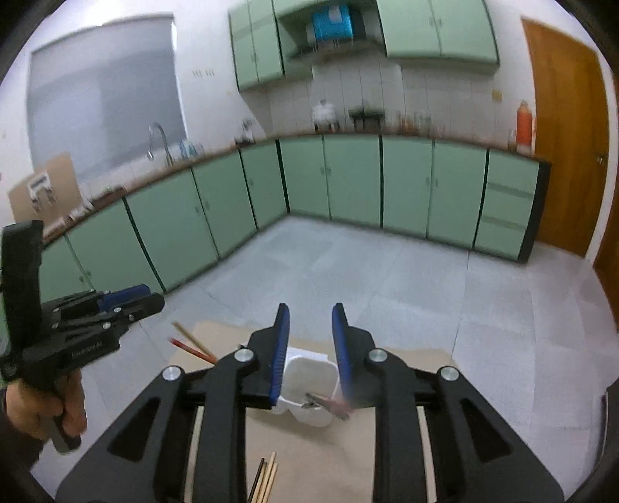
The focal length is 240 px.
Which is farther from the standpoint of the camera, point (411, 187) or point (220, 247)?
point (220, 247)

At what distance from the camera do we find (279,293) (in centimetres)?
137.2

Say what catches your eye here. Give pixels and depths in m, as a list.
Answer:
- holder (309, 371): 0.297 m

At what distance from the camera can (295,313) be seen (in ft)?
4.03

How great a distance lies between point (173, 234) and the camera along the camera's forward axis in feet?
4.43

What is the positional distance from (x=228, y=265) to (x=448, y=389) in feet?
5.78

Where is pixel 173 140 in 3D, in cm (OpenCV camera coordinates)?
(-118.6, -97.1, 162.3)

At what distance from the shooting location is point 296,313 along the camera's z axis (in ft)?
4.00

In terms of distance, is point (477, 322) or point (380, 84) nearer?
point (477, 322)

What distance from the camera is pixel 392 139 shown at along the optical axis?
138.3 centimetres

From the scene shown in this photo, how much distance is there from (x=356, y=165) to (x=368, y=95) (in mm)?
790

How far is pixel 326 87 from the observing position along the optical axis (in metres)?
1.90

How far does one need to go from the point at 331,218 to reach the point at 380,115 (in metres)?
0.97

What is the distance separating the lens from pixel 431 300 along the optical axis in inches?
45.65

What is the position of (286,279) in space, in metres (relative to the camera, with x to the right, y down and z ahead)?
(-0.152, 0.161, 1.484)

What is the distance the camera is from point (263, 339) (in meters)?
0.09

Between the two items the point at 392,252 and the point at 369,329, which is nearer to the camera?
the point at 369,329

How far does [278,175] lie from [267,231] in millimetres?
516
